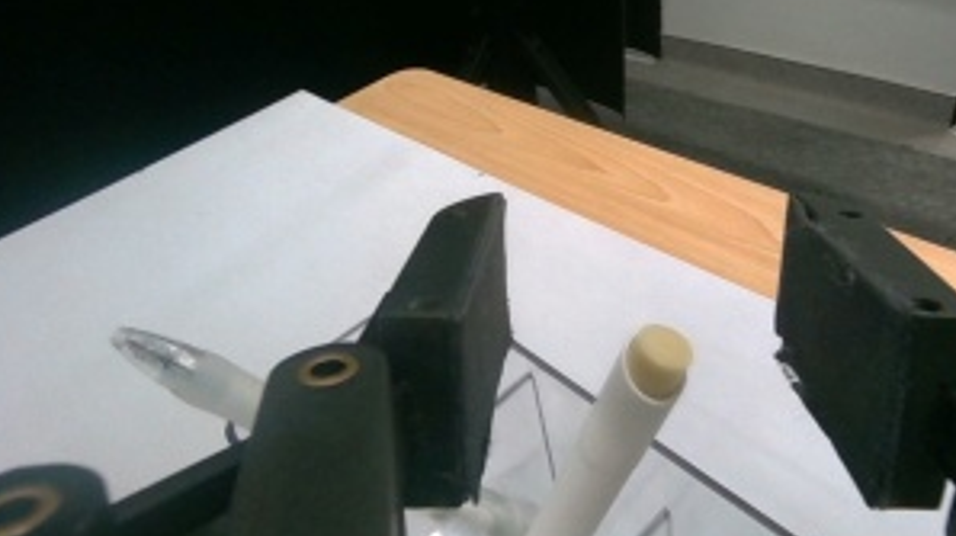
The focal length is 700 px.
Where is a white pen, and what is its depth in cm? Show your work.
Location: (203, 380)
Edges: (177, 395), (197, 348)
Size in the image = sqrt((197 - 177)^2 + (395 - 348)^2) = 51 px
Physical size: about 1.0 cm
Depth = focal length * physical size / size in the image = 700 * 1.0 / 51 = 13.7 cm
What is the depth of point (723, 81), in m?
1.724
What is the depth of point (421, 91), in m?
0.542
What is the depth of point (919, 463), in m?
0.076
